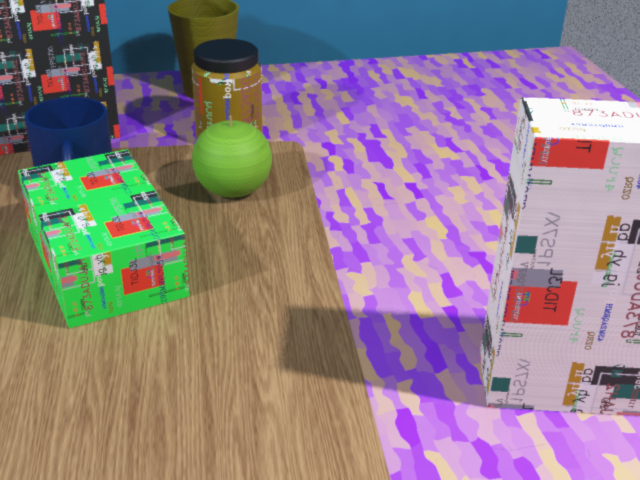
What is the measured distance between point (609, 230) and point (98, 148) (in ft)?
1.726

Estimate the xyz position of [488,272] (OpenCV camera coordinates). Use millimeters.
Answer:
(155, 30, 785)

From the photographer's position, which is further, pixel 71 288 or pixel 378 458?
pixel 71 288

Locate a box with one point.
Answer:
[104, 237]

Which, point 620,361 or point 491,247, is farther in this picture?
point 491,247

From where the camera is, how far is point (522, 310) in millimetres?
586

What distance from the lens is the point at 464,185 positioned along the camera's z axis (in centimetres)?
92.2

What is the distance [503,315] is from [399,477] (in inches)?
5.18

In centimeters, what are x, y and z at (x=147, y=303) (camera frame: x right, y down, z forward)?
(-14.7, 5.4, 72.6)

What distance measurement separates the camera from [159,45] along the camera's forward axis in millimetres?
1211

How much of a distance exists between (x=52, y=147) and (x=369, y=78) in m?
0.483

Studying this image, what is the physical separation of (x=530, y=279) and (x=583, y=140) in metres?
0.105

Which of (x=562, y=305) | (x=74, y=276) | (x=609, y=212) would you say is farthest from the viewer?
(x=74, y=276)

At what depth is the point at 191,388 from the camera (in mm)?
647

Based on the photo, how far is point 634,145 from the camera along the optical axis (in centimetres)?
51.4

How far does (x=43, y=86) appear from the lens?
935 millimetres

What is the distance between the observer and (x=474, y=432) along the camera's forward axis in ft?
2.019

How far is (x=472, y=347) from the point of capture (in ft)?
2.281
